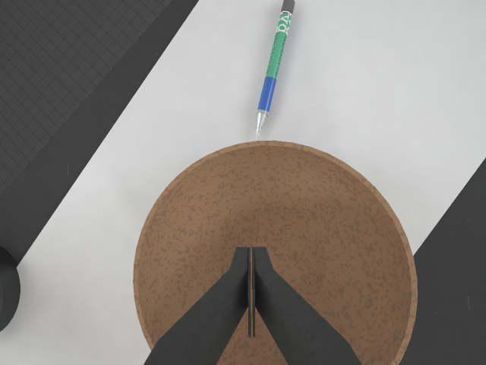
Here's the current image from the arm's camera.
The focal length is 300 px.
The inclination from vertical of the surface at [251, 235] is 90°.
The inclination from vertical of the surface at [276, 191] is 54°.
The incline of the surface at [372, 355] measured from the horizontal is 73°.
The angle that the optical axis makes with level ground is 80°.
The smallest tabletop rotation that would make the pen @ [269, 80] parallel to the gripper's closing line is 76°.
